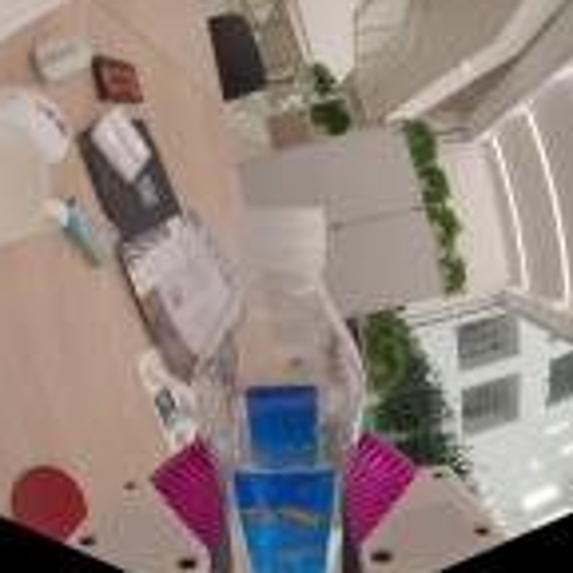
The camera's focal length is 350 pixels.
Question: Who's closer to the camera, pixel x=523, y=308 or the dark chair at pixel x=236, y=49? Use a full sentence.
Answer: For pixel x=523, y=308 versus the dark chair at pixel x=236, y=49, closer to the camera is the dark chair at pixel x=236, y=49.

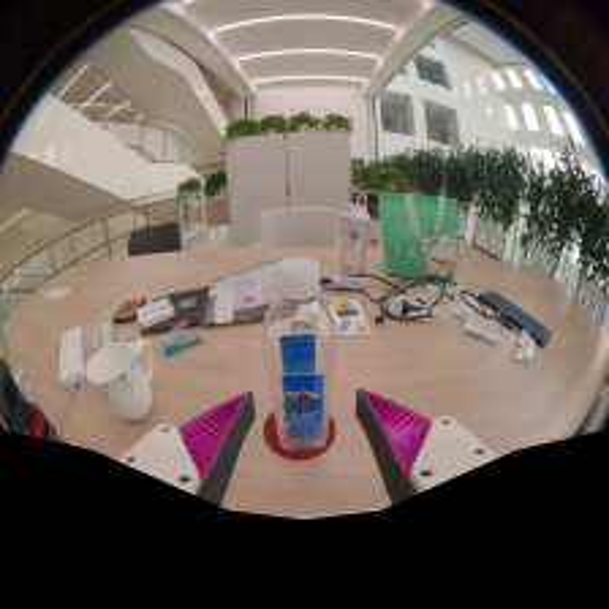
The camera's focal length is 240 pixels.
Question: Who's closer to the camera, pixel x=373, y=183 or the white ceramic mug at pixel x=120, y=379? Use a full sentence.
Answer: For pixel x=373, y=183 versus the white ceramic mug at pixel x=120, y=379, closer to the camera is the white ceramic mug at pixel x=120, y=379.

